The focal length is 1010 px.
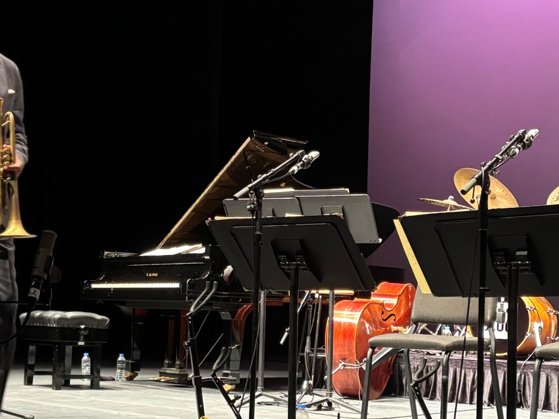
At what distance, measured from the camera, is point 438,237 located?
3360 millimetres

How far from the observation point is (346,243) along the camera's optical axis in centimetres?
358

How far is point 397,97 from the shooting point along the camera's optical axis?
9.20m

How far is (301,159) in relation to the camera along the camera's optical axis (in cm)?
370

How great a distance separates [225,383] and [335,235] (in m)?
3.51

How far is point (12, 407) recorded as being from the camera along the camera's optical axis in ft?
17.8

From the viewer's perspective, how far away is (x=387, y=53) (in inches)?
368

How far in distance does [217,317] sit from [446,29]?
324 centimetres

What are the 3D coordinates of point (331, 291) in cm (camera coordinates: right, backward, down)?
(22, -420, 34)

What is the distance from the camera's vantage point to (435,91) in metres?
8.92

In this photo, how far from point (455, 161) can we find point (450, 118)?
15.1 inches

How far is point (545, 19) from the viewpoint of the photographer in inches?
326

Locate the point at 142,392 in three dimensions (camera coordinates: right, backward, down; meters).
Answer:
(-0.91, -6.68, 1.22)

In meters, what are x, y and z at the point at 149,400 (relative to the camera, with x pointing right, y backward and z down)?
(-0.79, -6.09, 1.16)

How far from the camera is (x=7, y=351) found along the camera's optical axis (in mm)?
3808

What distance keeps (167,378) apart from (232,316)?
2.91 ft
